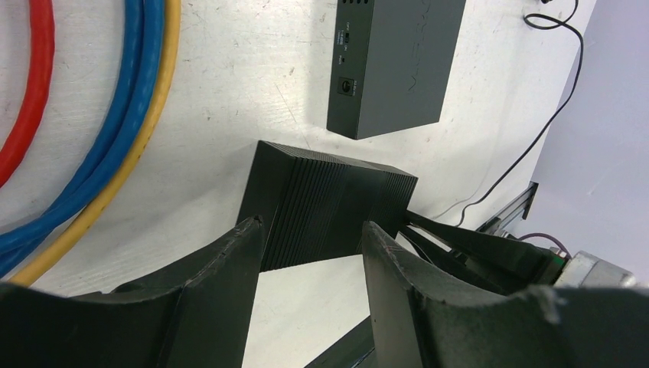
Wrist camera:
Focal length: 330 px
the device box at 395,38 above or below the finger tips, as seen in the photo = above
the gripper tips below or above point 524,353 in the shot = above
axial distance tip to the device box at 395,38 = 10 cm
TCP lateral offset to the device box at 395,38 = right by 5 cm
